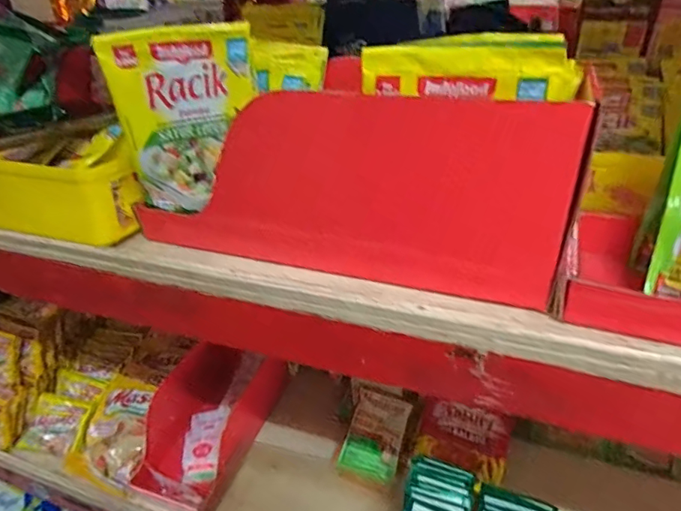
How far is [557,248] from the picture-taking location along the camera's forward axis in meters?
0.285

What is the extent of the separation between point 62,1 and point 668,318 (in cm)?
129.4

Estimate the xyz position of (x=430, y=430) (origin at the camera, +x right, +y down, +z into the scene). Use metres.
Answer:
(0.125, 0.243, 0.688)

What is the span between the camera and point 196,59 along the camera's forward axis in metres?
0.322

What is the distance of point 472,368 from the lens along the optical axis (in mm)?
305

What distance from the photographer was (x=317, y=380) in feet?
3.016

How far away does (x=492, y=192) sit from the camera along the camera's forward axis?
0.945ft

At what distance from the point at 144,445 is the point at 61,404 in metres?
0.164

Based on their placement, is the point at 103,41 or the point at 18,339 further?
the point at 18,339

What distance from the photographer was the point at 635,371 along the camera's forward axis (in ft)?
0.880

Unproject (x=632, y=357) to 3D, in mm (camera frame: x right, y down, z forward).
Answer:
(156, 55, 268)

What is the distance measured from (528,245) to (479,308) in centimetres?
5.0

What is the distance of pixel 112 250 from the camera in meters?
0.375

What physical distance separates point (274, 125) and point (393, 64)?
0.079 m

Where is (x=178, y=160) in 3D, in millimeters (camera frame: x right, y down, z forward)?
(-116, -68, 358)

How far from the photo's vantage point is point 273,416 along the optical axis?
0.884m

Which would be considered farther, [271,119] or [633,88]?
[633,88]

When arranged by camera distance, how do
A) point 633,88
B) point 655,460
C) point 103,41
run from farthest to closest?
point 655,460, point 633,88, point 103,41

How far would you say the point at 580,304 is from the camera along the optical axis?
0.288 metres

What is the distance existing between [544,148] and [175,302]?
0.302 meters

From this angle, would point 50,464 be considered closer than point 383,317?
No

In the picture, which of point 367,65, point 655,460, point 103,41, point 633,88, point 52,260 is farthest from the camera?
point 655,460
